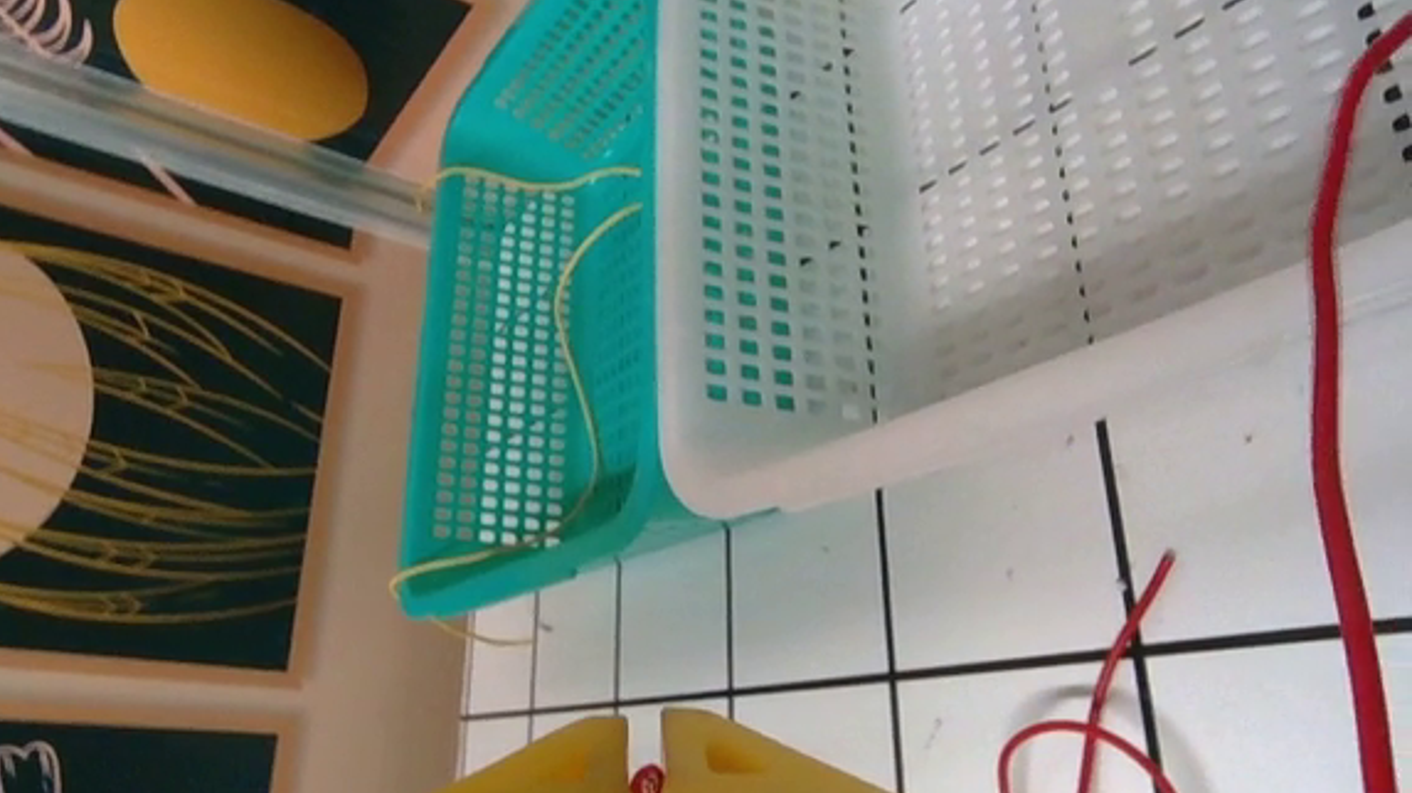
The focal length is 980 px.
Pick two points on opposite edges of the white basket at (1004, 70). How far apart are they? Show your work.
Real size ≈ 22.2 cm
Edges: (659, 165), (1319, 165)
Size in the image = 1319 - 659 = 660 px
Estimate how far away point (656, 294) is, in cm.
38.1
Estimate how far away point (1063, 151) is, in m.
0.355
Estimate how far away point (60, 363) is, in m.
0.690
